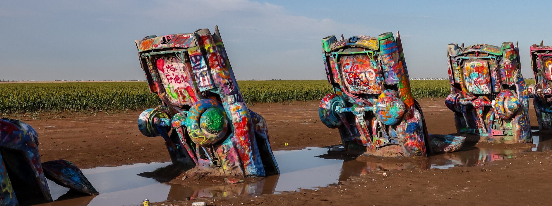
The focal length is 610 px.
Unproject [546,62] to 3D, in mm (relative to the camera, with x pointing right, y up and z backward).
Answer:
(7355, 1101, -15692)

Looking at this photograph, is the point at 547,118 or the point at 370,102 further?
the point at 547,118

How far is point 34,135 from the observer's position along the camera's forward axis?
8647 millimetres

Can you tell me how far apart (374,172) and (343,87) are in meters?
2.49

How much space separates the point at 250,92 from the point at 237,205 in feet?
98.5

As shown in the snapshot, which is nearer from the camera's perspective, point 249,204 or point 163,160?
point 249,204

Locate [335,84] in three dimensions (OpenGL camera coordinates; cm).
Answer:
(123, 37, -1240)

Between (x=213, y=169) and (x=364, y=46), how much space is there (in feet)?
12.4

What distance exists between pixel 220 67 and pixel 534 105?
36.6 feet

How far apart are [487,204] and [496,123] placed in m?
7.22

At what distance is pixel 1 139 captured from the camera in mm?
8222

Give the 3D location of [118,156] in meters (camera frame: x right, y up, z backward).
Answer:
(-3.16, -1.10, -13.18)

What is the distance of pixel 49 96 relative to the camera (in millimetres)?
28476

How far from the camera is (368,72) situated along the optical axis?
11.8 m

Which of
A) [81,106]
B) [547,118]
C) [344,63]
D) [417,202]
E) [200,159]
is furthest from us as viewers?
[81,106]

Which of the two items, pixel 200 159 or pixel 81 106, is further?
pixel 81 106

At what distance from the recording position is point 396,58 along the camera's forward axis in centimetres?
1148

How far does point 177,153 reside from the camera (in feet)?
36.4

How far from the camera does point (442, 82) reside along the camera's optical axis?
59031mm

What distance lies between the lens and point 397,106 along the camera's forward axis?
11.5 m

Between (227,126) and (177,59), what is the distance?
1.32 meters

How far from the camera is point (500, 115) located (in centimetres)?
1359

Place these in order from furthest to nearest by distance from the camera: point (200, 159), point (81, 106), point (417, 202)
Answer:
point (81, 106) > point (200, 159) > point (417, 202)
